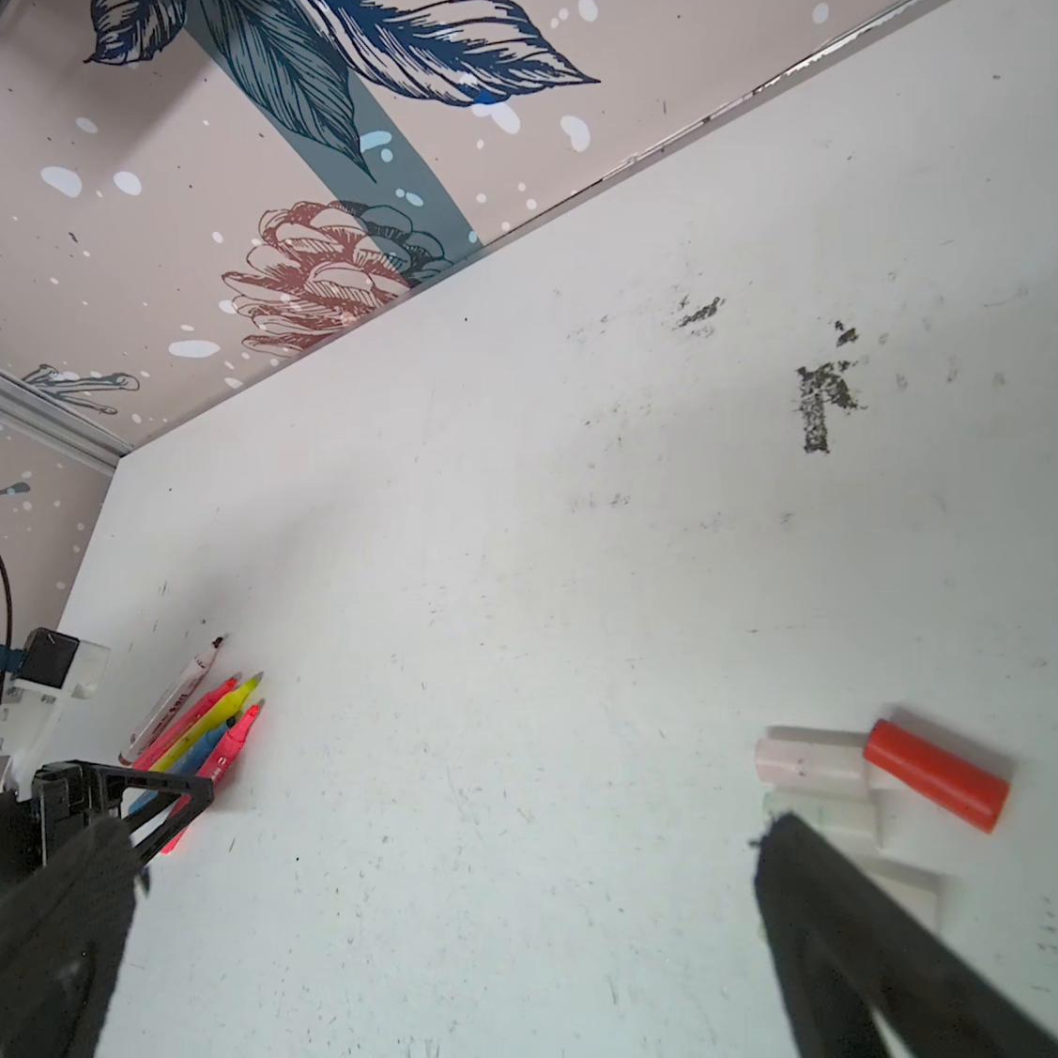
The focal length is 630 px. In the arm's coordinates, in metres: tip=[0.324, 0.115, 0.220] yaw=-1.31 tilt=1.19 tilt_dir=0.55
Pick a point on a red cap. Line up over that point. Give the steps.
Red cap: pixel (967, 789)
Going straight down, the gripper lands at: (779, 920)
Gap right in the picture ≈ 0.071 m
Gap up in the picture ≈ 0.029 m
Picture right, in the arm's axes = (cos(yaw), sin(yaw)) = (cos(-1.31), sin(-1.31)) = (0.258, -0.966)
Picture up, in the arm's axes = (-sin(yaw), cos(yaw)) = (0.966, 0.258)
Move = gap right × picture right + gap up × picture up = 0.071 × (0.258, -0.966) + 0.029 × (0.966, 0.258) = (0.046, -0.061) m
Target = tip + move = (0.324, 0.115) + (0.046, -0.061) = (0.370, 0.054) m
Length of the move = √(0.046² + (-0.061)²) = 0.076 m
Lined up before the move (within 0.02 m)? 0.076 ≥ 0.02, so no
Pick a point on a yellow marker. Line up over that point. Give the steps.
Yellow marker: pixel (235, 699)
Going straight down, the gripper lands at: (779, 920)
Gap right in the picture ≈ -0.339 m
Gap up in the picture ≈ 0.144 m
Picture right, in the arm's axes = (cos(yaw), sin(yaw)) = (cos(-1.31), sin(-1.31)) = (0.258, -0.966)
Picture up, in the arm's axes = (-sin(yaw), cos(yaw)) = (0.966, 0.258)
Move = gap right × picture right + gap up × picture up = -0.339 × (0.258, -0.966) + 0.144 × (0.966, 0.258) = (0.052, 0.365) m
Target = tip + move = (0.324, 0.115) + (0.052, 0.365) = (0.376, 0.480) m
Length of the move = √(0.052² + 0.365²) = 0.369 m
Lined up before the move (within 0.02 m)? 0.369 ≥ 0.02, so no
